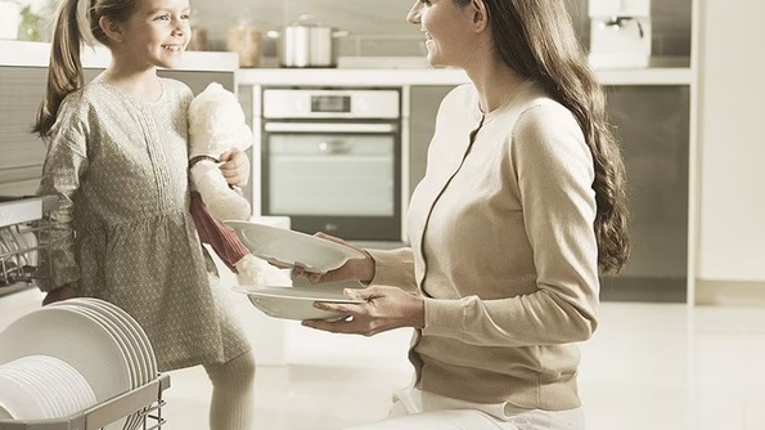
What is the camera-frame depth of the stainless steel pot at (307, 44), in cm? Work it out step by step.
Opposite edges: (266, 36), (348, 36)
Physical size parallel to the image plane ≈ 34.5 cm
Apparent size = 348 − 266 = 82 px
Focal length ≈ 1400 px
Distance = focal length × physical size ÷ apparent size = 1400 × 34.5 ÷ 82 = 589.0 cm
